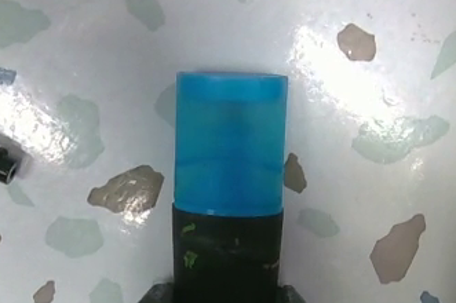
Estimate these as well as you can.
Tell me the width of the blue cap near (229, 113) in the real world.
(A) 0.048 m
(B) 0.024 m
(B)
